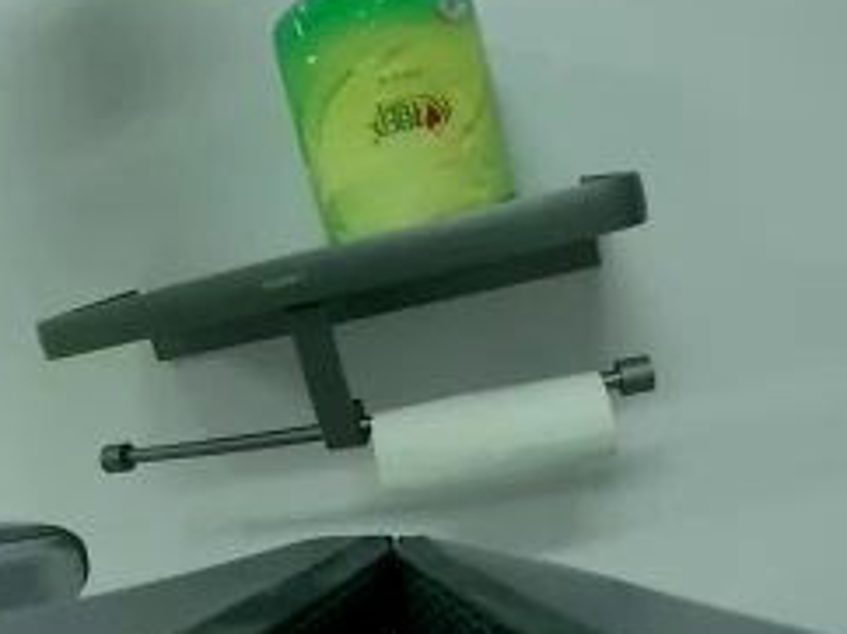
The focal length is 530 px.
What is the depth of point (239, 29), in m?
0.294
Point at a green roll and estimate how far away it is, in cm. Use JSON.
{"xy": [383, 61], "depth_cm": 19.6}
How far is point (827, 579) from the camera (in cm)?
29.0
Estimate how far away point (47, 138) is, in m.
0.324
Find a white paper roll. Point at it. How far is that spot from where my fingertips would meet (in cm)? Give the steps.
Where the fingertips would meet: at (368, 524), depth ≈ 10.7 cm
White paper roll: at (516, 432), depth ≈ 21.6 cm
Ahead = object depth - fingertip depth = 21.6 - 10.7 = 10.9 cm
Right of the fingertips ≈ 5.6 cm
Down from the fingertips ≈ 1.3 cm
Distance = sqrt(ahead^2 + right^2 + down^2) = sqrt(10.9^2 + 5.6^2 + 1.3^2) = 12.3 cm
